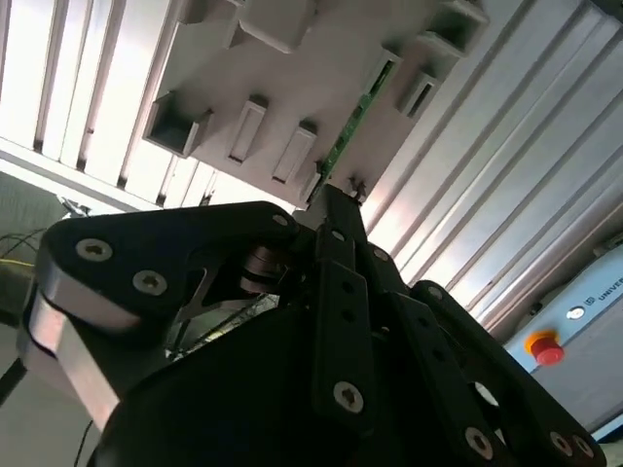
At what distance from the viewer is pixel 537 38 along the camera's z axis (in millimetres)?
303

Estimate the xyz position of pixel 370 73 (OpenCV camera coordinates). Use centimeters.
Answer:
(4.7, -12.4, 30.2)

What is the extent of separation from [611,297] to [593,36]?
0.250 metres

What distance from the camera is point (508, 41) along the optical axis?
0.304 m

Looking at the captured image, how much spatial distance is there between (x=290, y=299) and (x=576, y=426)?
7.7 cm

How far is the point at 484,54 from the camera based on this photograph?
0.310 metres

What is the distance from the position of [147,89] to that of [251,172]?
113 millimetres

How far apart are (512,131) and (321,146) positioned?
0.560ft

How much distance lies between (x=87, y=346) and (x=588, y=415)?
633 millimetres

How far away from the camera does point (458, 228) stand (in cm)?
39.2

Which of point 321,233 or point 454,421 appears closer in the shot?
point 454,421

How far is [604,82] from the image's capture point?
1.045 feet

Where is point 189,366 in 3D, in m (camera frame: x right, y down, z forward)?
(-0.021, 0.023, 0.066)

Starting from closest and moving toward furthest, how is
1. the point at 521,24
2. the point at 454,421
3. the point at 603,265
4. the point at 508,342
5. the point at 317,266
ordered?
the point at 454,421 → the point at 317,266 → the point at 521,24 → the point at 603,265 → the point at 508,342

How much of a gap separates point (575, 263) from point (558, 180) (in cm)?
10.7

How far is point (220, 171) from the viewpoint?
1.200 feet

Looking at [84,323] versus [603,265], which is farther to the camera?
[603,265]

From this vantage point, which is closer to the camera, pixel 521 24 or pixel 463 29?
pixel 463 29

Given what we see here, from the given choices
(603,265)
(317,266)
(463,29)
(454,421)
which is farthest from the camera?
(603,265)

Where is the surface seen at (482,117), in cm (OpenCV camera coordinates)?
(15.0, -9.9, 33.5)

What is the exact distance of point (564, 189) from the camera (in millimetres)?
368

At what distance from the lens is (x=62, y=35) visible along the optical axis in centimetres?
30.9

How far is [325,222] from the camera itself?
13.2 cm
